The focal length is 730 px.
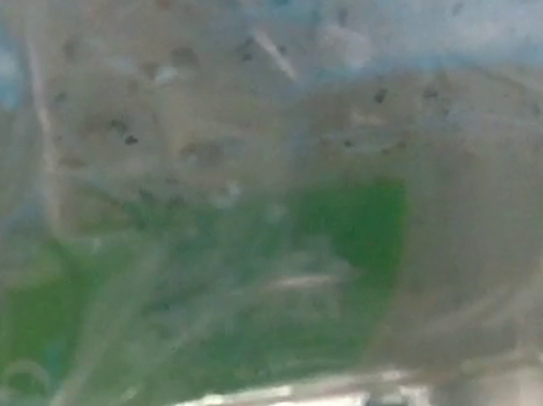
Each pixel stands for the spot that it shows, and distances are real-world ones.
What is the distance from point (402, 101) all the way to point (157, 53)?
30 millimetres

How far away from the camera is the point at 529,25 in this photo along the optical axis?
8.6 centimetres

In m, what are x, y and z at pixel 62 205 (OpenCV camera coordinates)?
(-0.024, 0.000, 0.085)

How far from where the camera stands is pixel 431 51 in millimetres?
86

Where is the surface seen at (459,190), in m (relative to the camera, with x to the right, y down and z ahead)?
(0.023, -0.002, 0.088)

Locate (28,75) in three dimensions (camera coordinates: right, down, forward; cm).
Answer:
(-2.7, -1.4, 8.2)

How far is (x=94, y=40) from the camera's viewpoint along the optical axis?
8.2 centimetres

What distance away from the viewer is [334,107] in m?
0.086

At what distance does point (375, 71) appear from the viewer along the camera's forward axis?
86mm

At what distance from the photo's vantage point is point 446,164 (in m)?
0.089

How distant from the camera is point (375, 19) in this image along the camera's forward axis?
84mm

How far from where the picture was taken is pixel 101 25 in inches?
3.20

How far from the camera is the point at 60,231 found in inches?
3.36

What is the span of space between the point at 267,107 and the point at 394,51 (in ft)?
0.054
